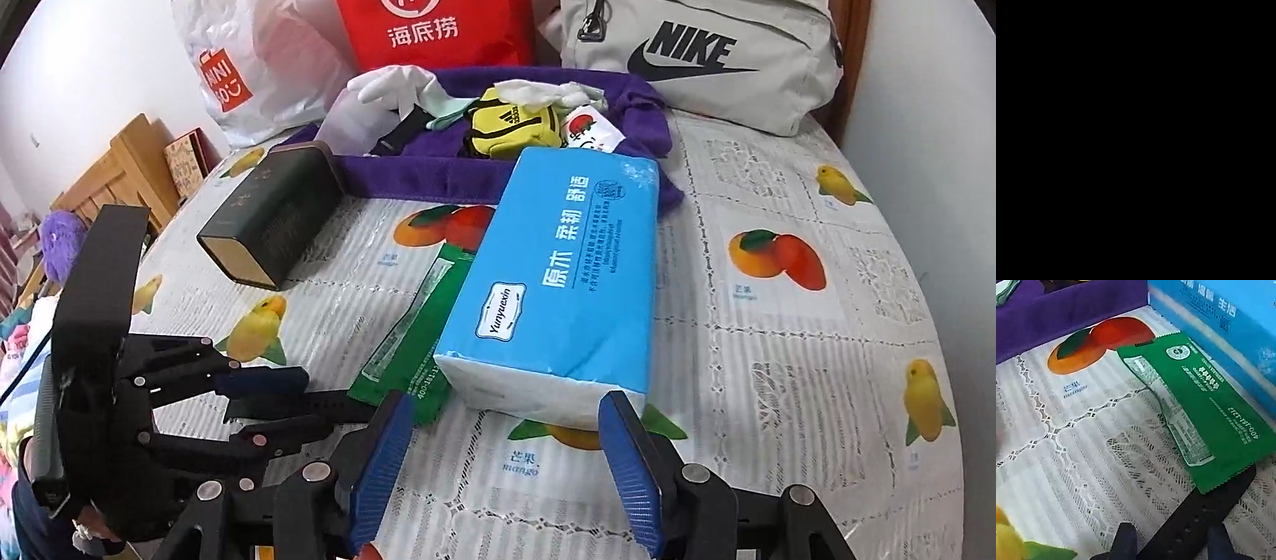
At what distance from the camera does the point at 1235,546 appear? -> I'd estimate 0.113 metres.
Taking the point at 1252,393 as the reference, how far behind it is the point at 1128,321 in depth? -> 0.065 metres more distance.
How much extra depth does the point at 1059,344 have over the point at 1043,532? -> The gap is 0.091 metres.
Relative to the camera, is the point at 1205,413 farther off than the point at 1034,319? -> No.
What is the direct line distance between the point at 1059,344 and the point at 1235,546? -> roughly 0.190 metres
